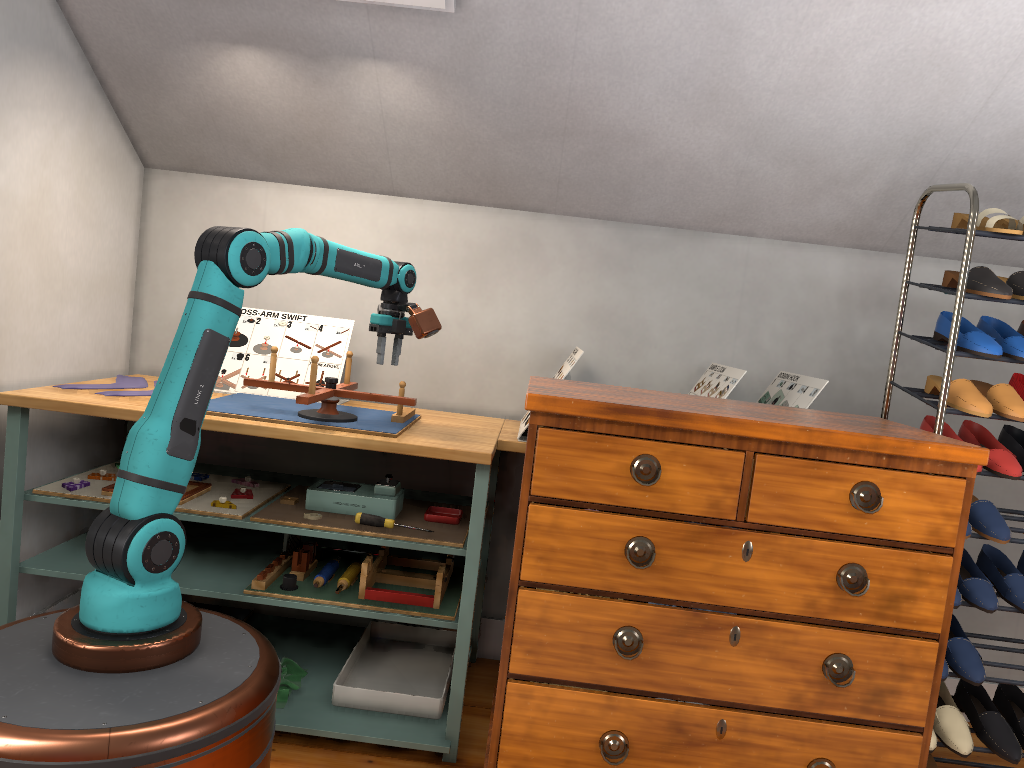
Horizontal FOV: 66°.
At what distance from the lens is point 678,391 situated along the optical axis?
2579 mm

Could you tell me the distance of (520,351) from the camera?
2589mm

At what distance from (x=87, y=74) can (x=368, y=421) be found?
128.0cm

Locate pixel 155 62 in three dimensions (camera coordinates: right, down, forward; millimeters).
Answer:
(-997, -899, 2196)

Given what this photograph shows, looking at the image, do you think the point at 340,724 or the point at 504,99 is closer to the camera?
the point at 340,724

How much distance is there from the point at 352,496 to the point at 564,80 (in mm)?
1254

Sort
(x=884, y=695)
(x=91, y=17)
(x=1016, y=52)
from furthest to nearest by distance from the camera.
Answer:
1. (x=91, y=17)
2. (x=1016, y=52)
3. (x=884, y=695)

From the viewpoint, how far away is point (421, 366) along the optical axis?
8.547ft

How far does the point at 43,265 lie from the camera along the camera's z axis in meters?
2.133

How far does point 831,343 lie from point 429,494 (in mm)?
1395

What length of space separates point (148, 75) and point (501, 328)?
126.8 cm

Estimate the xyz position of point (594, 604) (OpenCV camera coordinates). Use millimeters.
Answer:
(166, 443, 1577)

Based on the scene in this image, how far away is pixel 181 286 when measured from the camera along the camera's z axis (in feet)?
8.579

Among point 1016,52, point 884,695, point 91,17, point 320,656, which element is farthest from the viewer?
point 320,656

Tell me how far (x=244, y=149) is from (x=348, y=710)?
5.557 ft

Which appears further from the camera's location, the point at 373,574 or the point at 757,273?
the point at 757,273

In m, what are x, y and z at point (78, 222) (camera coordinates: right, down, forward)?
(-1.251, -0.466, 2.267)

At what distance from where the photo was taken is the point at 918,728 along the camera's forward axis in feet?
5.189

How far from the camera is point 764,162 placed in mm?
2250

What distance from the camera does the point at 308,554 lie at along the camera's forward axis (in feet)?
7.164

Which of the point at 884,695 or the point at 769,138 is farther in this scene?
the point at 769,138

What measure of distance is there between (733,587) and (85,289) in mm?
2001

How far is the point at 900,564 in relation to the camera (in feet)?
5.074
